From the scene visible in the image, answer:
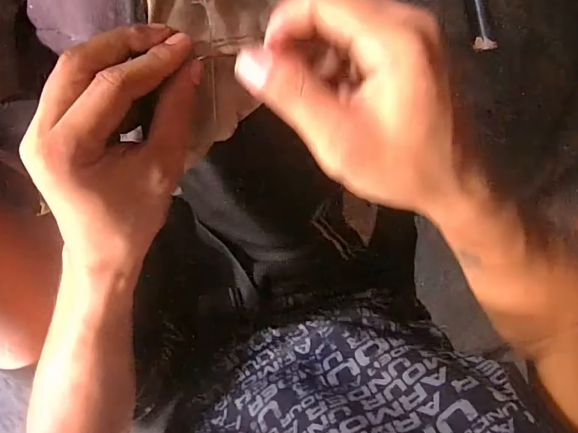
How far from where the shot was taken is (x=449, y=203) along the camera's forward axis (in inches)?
8.43

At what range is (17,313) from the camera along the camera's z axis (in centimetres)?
27.4

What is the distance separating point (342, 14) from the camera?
0.181 m

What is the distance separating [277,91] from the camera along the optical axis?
19.7cm

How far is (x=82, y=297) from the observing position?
246 millimetres

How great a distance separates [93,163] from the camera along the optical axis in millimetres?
189

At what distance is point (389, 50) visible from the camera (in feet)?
0.584

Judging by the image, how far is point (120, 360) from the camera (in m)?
0.284

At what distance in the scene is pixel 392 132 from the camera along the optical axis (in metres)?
0.186
